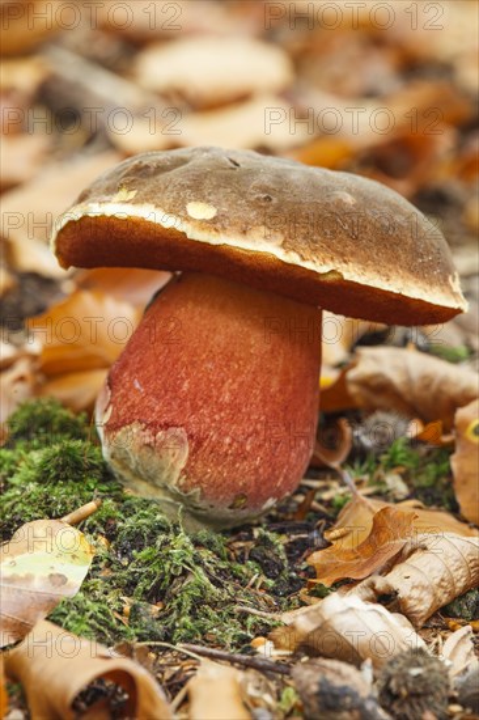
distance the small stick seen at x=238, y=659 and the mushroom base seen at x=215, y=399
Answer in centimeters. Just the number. 8.4
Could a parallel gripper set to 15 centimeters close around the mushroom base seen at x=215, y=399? Yes
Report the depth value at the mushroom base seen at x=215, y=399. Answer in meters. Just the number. 0.340
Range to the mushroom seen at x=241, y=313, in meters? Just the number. 0.339
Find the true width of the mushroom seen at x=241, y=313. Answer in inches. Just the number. 4.3
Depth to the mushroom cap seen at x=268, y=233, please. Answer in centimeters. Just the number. 30.3
